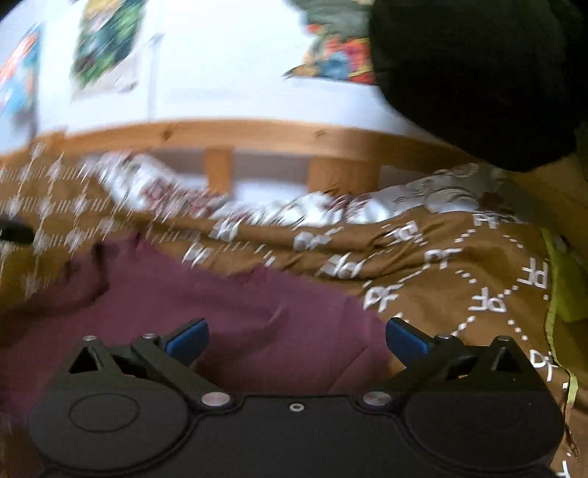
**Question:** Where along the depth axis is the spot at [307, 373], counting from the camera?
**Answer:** The camera sees the spot at [307, 373] at a depth of 18.9 cm.

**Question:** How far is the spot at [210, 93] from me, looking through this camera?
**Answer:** In camera coordinates, the spot at [210, 93] has a depth of 45.9 cm.

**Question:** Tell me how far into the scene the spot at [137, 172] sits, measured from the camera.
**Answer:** The spot at [137, 172] has a depth from the camera of 45.0 cm.

